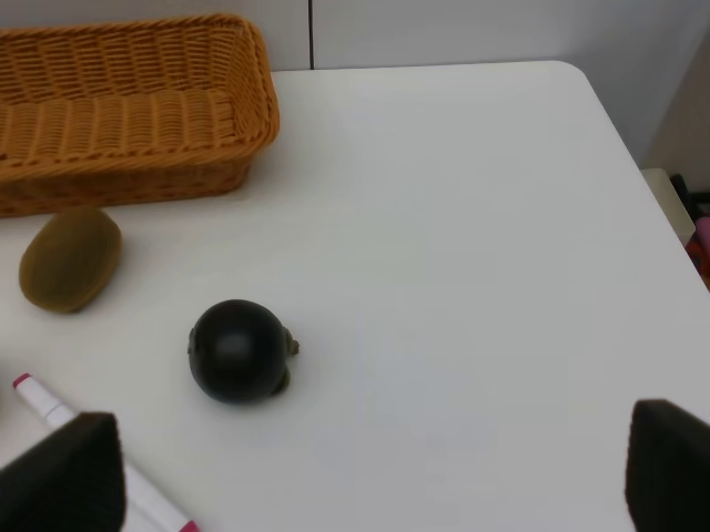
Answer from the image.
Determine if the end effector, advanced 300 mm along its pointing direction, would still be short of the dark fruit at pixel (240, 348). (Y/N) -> N
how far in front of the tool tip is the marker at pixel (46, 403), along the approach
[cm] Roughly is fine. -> The marker at pixel (46, 403) is 25 cm ahead.
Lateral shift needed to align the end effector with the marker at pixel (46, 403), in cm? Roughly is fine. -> Should be 19 cm left.
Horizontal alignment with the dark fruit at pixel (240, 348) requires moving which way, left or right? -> My answer: left.
